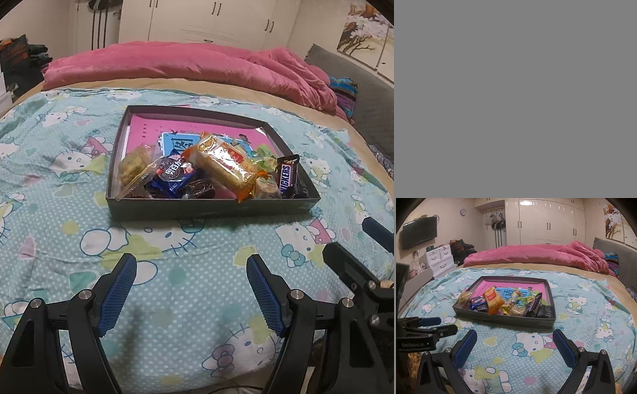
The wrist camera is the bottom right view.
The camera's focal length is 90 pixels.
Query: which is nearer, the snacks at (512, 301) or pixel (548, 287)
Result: snacks at (512, 301)
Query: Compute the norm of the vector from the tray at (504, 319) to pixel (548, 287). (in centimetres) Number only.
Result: 21.4
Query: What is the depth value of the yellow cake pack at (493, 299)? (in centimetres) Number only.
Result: 22.5
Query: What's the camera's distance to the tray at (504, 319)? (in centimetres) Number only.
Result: 22.4
